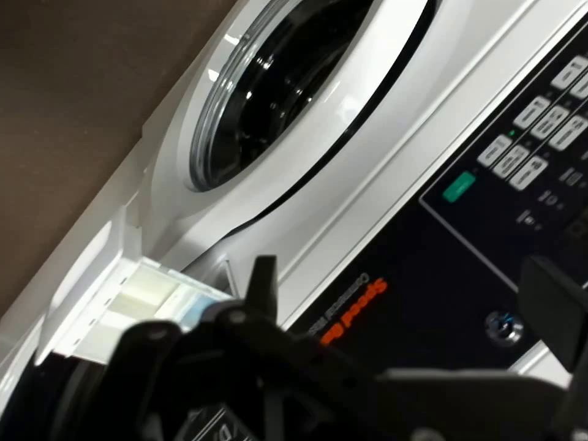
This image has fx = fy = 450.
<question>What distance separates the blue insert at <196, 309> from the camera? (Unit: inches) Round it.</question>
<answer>Close to 18 in.</answer>
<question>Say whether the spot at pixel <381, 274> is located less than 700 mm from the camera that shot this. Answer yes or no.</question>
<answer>Yes.</answer>
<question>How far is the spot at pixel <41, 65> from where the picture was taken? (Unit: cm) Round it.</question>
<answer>That's 106 cm.</answer>
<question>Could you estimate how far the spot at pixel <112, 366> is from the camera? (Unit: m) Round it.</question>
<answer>The depth is 0.10 m.</answer>
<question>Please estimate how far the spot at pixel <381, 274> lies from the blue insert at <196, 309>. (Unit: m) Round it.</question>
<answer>About 0.21 m apart.</answer>
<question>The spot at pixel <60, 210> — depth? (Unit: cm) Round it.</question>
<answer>I'd say 126 cm.</answer>
